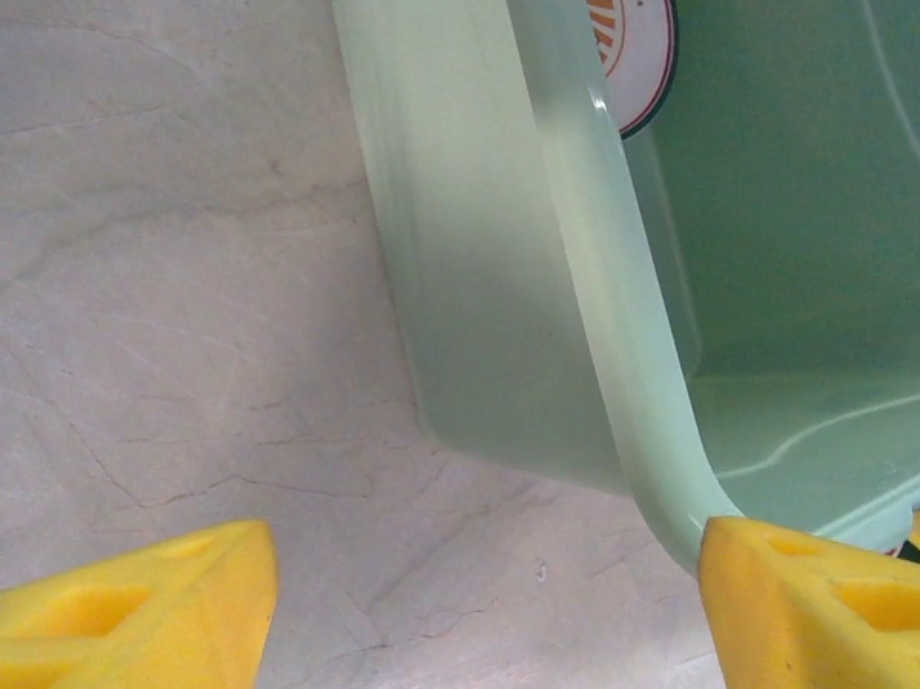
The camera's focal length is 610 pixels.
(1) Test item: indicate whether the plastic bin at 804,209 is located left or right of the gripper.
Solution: right
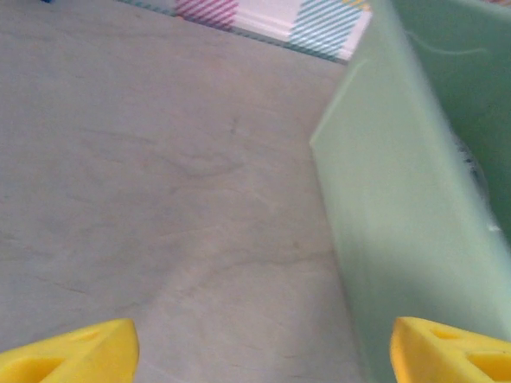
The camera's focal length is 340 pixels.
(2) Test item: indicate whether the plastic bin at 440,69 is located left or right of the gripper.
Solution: right
